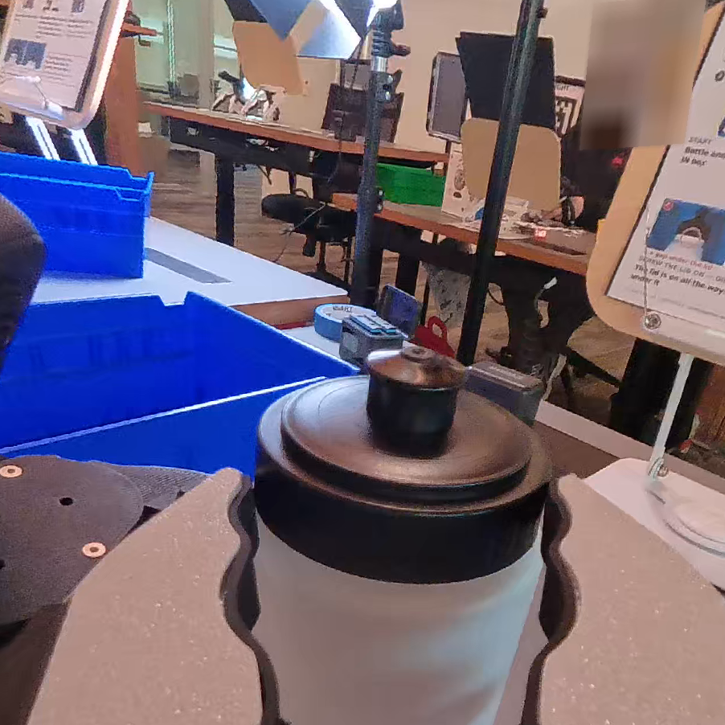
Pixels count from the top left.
<question>quick check: the lid at x=397, y=456 or the spot at pixel x=17, y=84 closer to cam? Tell me briefly.</question>
<answer>Should be the lid at x=397, y=456.</answer>
<question>Give the depth of the spot at pixel x=658, y=385 relative to the camera. Tell me briefly.</question>
<answer>Maybe 2.137m.</answer>
<question>How much is the distance from the lid at x=397, y=456 to the spot at pixel x=219, y=376? Tell me briefly.</question>
<answer>0.495m</answer>
<question>depth of the spot at pixel x=316, y=96
Tell me briefly.</question>
<answer>4.881m, roughly.</answer>
<question>If you measured from the camera, would the spot at pixel x=219, y=376 or the spot at pixel x=34, y=30 be closer? Answer in a sentence.</question>
<answer>The closer one is the spot at pixel x=219, y=376.</answer>
<question>How far off is the spot at pixel x=706, y=452 from whoever took this picture? Answer in a sentence.</question>
<answer>The spot at pixel x=706, y=452 sits about 2.504m away.</answer>
<question>Distance, the spot at pixel x=706, y=452 to the spot at pixel x=620, y=540? Tell me briefly.</question>
<answer>~2.778m</answer>
<question>What distance separates the spot at pixel x=620, y=540 from the camera? Tell me briefly.</question>
<answer>Looks like 0.098m.</answer>
